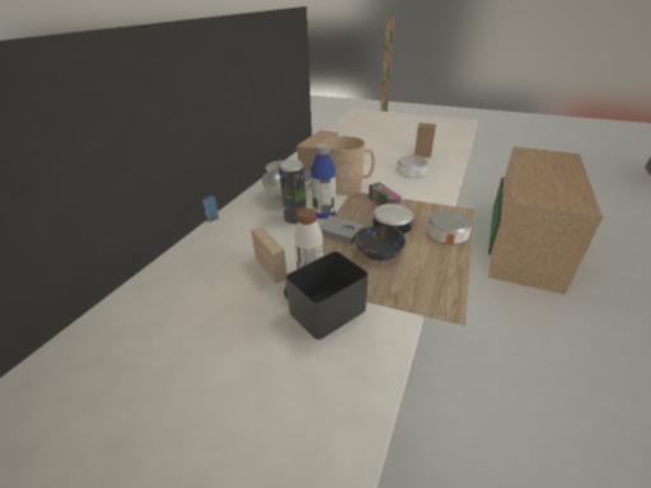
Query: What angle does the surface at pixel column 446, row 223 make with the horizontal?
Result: 2°.
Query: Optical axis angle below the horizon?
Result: 35°.
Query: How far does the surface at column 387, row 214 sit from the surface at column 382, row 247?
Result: 8.4cm.
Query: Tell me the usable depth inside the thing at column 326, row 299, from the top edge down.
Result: 7.2cm.
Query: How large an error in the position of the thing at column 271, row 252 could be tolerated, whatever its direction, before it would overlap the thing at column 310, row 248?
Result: 1.8cm.
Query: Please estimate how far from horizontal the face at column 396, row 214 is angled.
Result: 0°.
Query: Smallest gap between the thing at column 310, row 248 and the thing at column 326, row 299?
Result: 2.0cm.
